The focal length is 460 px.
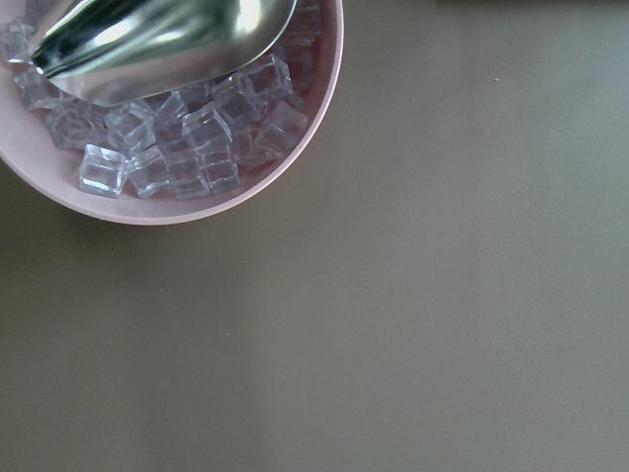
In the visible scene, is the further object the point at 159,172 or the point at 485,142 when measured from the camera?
the point at 485,142

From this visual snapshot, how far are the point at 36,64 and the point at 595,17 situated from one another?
0.371 meters

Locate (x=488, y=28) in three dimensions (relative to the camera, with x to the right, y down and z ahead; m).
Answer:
(0.125, -0.150, 0.329)

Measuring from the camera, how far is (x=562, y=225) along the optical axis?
1.100 ft

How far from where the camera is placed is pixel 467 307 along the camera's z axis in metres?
0.337

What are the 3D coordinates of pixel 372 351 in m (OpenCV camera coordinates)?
(0.043, 0.085, 0.337)

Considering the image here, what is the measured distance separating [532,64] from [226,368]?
1.030 feet

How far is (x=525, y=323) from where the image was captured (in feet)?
1.107

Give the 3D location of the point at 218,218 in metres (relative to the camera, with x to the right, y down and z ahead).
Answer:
(-0.070, -0.013, 0.332)

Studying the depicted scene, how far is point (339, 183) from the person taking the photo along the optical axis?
33.2 cm

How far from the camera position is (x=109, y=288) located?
0.333 m

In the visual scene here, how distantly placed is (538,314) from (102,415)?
12.98 inches

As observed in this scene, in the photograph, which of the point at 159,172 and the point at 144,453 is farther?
the point at 144,453

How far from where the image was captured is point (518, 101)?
331 mm

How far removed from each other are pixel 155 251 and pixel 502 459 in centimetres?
30.0

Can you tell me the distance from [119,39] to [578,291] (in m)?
0.345

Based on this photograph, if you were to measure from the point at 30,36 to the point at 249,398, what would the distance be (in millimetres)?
270

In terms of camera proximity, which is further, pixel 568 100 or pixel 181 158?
pixel 568 100

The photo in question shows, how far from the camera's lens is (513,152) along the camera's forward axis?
33.3 cm

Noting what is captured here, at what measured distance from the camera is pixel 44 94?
0.267m

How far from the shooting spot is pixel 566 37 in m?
0.330
